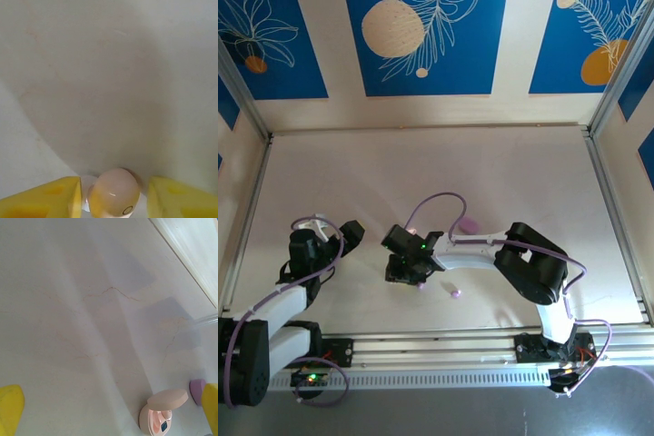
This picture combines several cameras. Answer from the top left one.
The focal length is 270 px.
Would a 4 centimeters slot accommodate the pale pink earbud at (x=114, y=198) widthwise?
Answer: yes
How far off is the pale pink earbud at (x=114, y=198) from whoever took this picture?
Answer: It's about 3.4 inches away.
